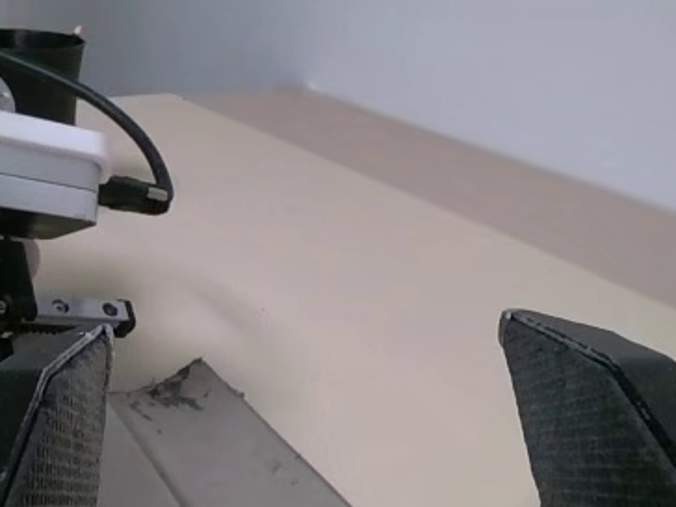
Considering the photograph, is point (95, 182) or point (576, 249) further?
point (576, 249)

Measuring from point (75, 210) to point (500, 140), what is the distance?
23.35 inches

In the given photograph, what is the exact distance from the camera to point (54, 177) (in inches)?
8.52

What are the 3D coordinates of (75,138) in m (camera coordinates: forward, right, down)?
(0.219, -0.081, -0.036)

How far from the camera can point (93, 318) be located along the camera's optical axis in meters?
0.273

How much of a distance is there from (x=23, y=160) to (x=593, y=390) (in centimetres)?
18.3

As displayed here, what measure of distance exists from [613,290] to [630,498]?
45.5 centimetres

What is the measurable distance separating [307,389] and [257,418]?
0.035 meters

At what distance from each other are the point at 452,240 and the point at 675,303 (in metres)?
0.146

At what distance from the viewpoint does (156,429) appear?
0.293 m

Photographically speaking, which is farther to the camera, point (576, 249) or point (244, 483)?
point (576, 249)

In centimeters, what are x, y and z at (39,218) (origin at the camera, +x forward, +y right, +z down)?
(21.5, -9.1, -1.1)

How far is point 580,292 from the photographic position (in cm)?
49.1

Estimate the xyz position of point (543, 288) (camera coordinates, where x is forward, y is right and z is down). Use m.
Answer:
(0.485, 0.128, 0.023)

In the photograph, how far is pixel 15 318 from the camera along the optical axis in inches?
8.55

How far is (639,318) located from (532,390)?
40.7 centimetres

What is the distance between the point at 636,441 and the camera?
0.072 metres

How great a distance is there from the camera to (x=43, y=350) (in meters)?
0.082

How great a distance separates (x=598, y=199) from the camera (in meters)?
0.676

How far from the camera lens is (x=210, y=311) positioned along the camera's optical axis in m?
0.394
